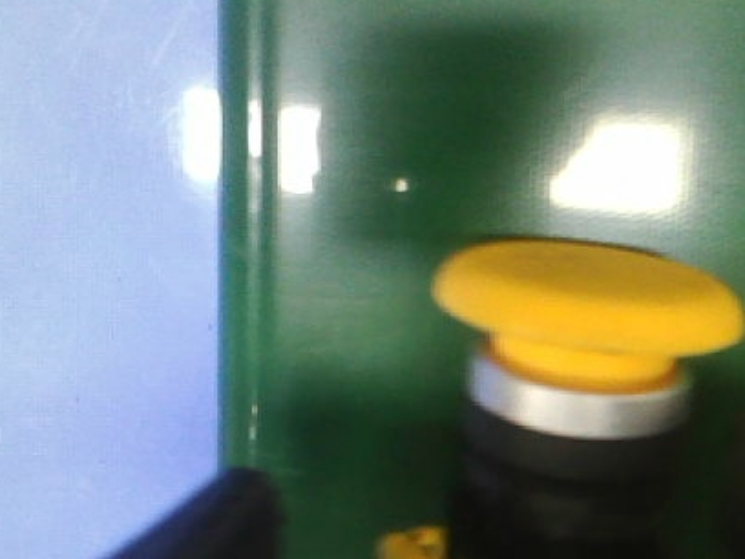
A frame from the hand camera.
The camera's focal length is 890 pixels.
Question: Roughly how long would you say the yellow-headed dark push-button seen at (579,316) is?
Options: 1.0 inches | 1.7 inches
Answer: 1.7 inches

